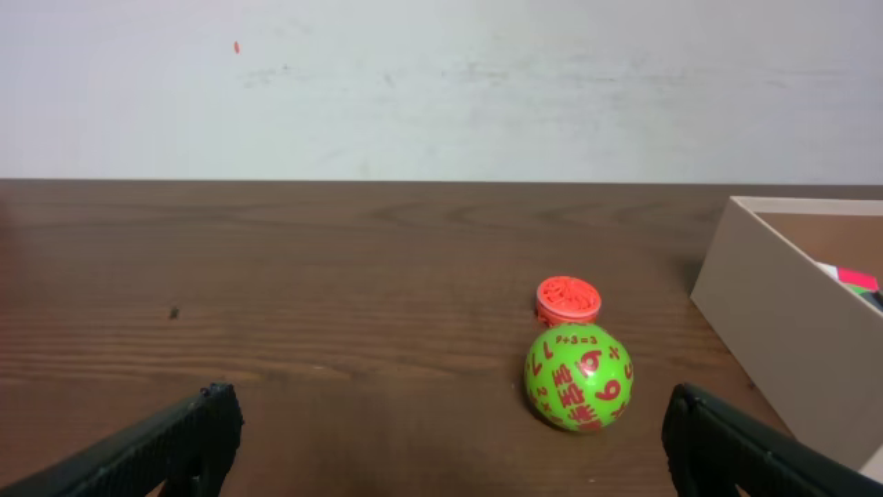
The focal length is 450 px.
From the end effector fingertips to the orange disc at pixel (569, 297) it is 29 centimetres.
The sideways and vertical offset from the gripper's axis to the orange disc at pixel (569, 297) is 10 centimetres to the right and 12 centimetres down.
